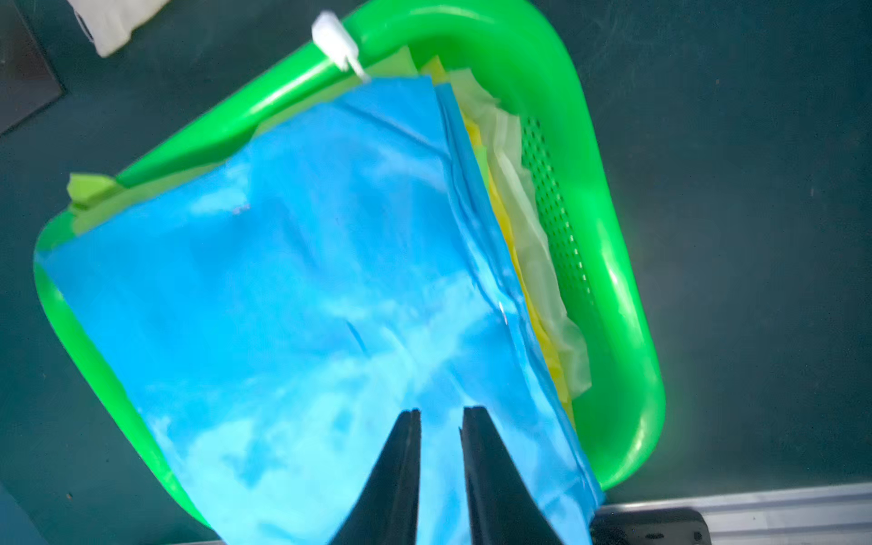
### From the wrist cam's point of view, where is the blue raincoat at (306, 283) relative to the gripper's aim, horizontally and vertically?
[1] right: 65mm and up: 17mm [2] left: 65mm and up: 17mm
2

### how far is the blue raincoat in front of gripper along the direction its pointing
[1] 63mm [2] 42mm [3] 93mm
1

